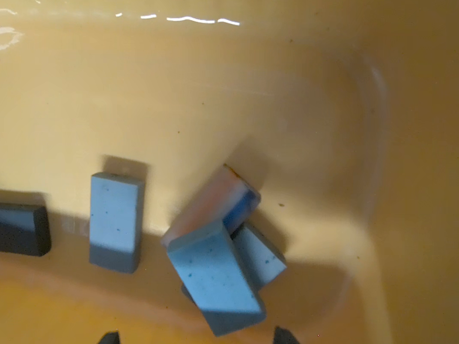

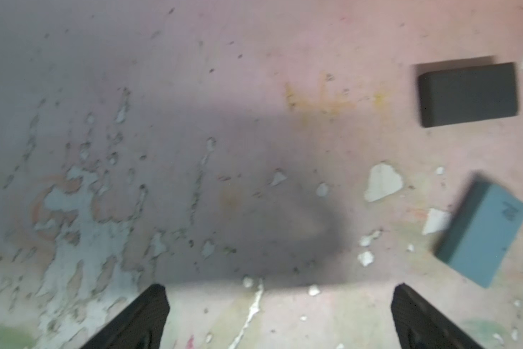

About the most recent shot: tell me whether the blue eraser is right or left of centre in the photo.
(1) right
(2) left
1

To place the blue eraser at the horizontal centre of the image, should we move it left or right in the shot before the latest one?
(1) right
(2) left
1

